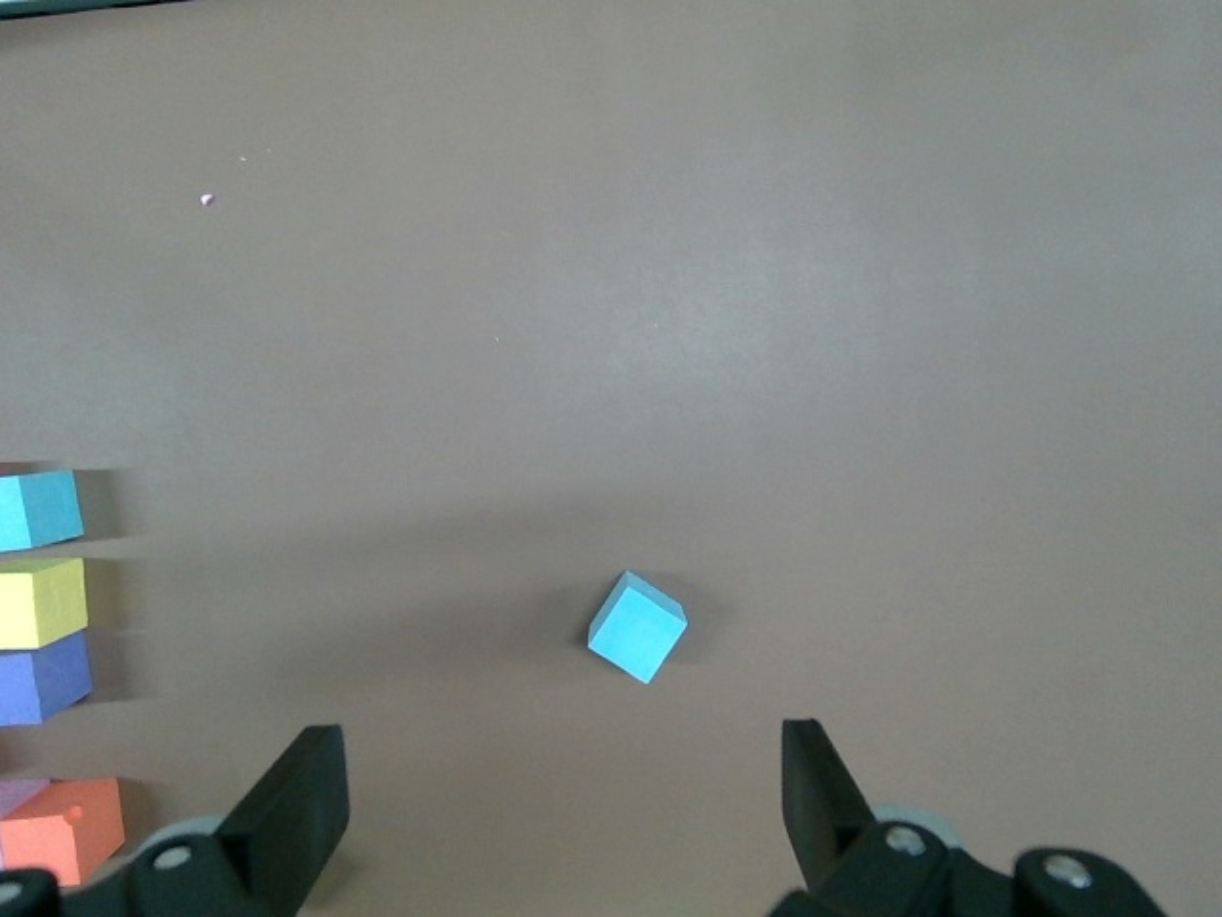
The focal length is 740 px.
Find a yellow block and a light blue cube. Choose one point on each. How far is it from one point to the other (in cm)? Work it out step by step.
Yellow block: at (44, 610), depth ≈ 60.1 cm
Light blue cube: at (638, 625), depth ≈ 60.1 cm
Gap across the image ≈ 48.8 cm
Depth gap = 60.1 - 60.1 = 0.0 cm
Total distance = √(gap across the image² + depth gap²) = √(48.8² + 0.0²) = 48.8 cm
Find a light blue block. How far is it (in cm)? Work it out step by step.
Location: (41, 507)
Edge pixels: (35, 475), (42, 545)
Size in the image = √((42 - 35)² + (545 - 475)²) = 70 px
Real size ≈ 5.7 cm
Distance from the camera = focal length · real size / size in the image = 740 · 5.7 / 70 = 60.3 cm
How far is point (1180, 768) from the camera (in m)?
0.677
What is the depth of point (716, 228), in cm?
63.2
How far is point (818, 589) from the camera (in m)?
0.659
